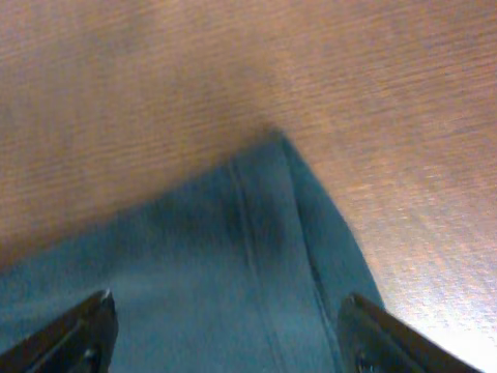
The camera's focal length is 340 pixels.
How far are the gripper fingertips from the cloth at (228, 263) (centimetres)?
5.5 cm.

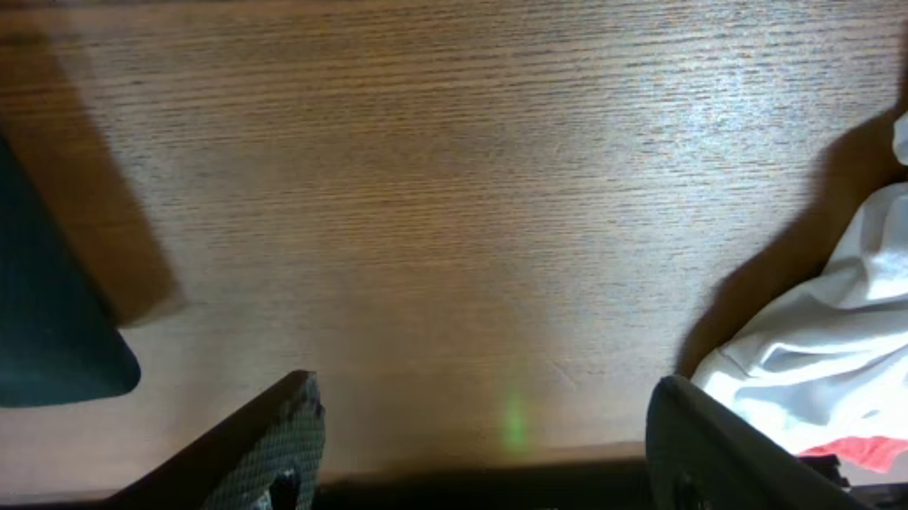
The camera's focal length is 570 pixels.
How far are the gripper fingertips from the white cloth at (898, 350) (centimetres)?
17.7 cm.

